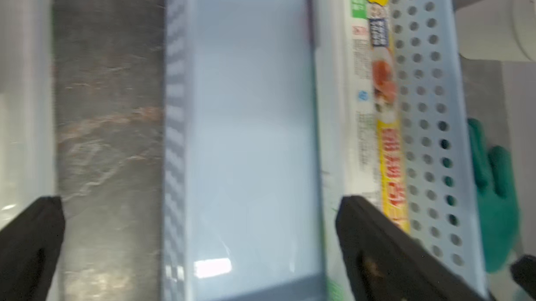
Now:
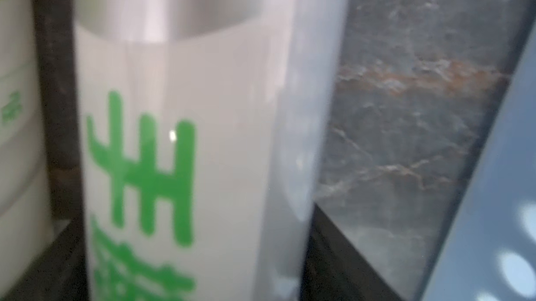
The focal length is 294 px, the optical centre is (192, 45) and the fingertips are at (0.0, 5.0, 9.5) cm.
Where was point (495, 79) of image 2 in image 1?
[161, 111]
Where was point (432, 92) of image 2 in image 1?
[140, 121]
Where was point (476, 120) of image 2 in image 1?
[161, 129]
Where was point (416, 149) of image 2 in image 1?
[141, 146]
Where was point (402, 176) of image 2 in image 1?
[139, 160]
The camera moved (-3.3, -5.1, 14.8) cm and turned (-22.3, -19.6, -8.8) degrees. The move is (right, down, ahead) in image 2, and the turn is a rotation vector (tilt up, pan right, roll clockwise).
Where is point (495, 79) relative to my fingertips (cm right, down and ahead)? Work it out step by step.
Same point in image 1: (161, 111)
Lens distortion: small
Without the rotation = (161, 111) rotated by (22.3, 19.6, 8.8) degrees = (263, -3)
Disparity in x = 263 - 495 = -232 px
Pixels from centre = 263 - 192 = 71 px
Depth = (focal length * move right - pixels from centre * move ahead) / disparity = (294 * (-3.3) - 71 * 14.8) / (-232) = (-970.2 - 1050.8) / (-232) = -2021 / (-232) = 8.7 cm
Right of the camera = (x - centre x) * depth / focal length = (495 - 192) * 8.7 / 294 = 9.0 cm
Down from the camera = (y - centre y) * depth / focal length = (79 - 45) * 8.7 / 294 = 1.0 cm
From the fingertips = (right, down, depth) - fingertips = (9.0, 1.0, 8.7) - (0.0, 5.0, 9.5) = (9.0, -4.0, -0.8) cm
Would closing now pinch that exact spot? no
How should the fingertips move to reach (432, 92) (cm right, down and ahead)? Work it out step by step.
Same point in image 1: (140, 121)
Lens distortion: small
Without the rotation = (140, 121) rotated by (22.3, 19.6, 8.8) degrees = (241, 3)
Disparity in x = 241 - 432 = -191 px
Pixels from centre = 241 - 192 = 49 px
Depth = (focal length * move right - pixels from centre * move ahead) / disparity = (294 * (-3.3) - 49 * 14.8) / (-191) = (-970.2 - 725.2) / (-191) = -1695.4 / (-191) = 8.9 cm
Right of the camera = (x - centre x) * depth / focal length = (432 - 192) * 8.9 / 294 = 7.3 cm
Down from the camera = (y - centre y) * depth / focal length = (92 - 45) * 8.9 / 294 = 1.4 cm
From the fingertips = (right, down, depth) - fingertips = (7.3, 1.4, 8.9) - (0.0, 5.0, 9.5) = (7.3, -3.6, -0.6) cm
Would closing now pinch that exact spot? no
